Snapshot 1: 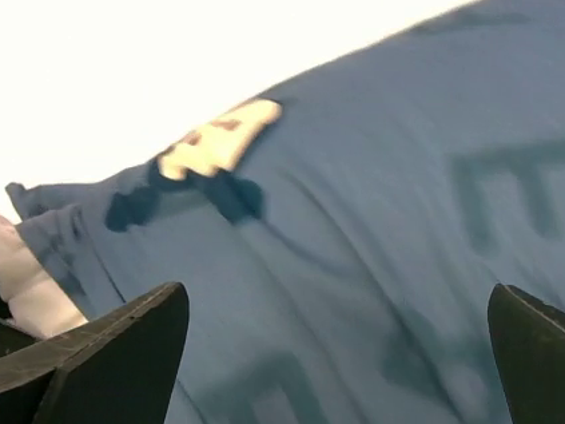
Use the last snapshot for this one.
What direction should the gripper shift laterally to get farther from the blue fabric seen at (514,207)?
Left
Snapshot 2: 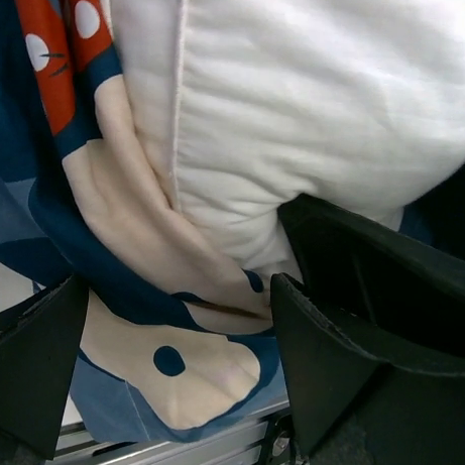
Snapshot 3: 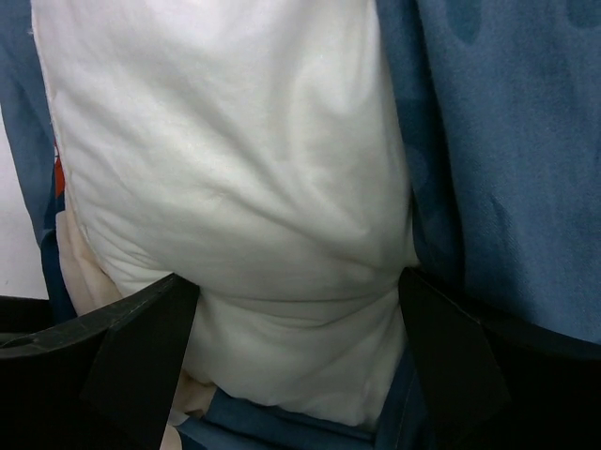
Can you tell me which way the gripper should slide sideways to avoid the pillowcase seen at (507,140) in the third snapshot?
Left
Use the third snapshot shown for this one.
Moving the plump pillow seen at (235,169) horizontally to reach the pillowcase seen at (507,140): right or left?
Right
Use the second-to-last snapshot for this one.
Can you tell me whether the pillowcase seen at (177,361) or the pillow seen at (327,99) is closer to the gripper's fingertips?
The pillowcase
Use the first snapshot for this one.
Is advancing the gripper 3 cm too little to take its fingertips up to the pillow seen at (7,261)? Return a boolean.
True
